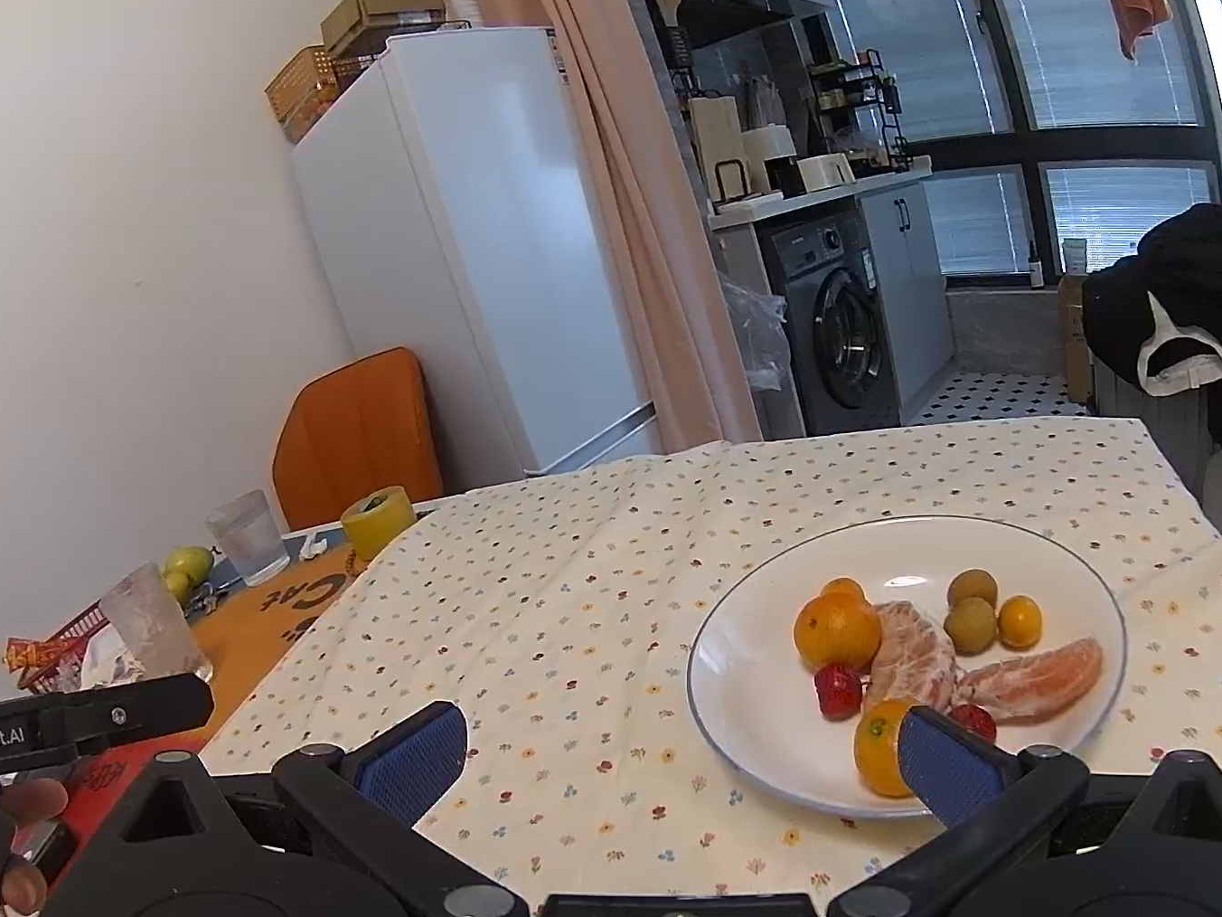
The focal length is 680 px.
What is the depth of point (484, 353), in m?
1.101
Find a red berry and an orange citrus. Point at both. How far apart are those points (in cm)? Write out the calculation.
Red berry: pixel (838, 683), depth ≈ 30.1 cm
Orange citrus: pixel (838, 629), depth ≈ 31.3 cm
Difference in the image plane ≈ 2.3 cm
Depth difference = 31.3 - 30.1 = 1.2 cm
Distance = √(difference in the image plane² + depth difference²) = √(2.3² + 1.2²) = 2.6 cm
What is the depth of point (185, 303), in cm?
106.9
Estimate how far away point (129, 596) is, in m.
0.466
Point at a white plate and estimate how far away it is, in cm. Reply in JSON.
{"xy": [752, 694], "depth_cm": 32.4}
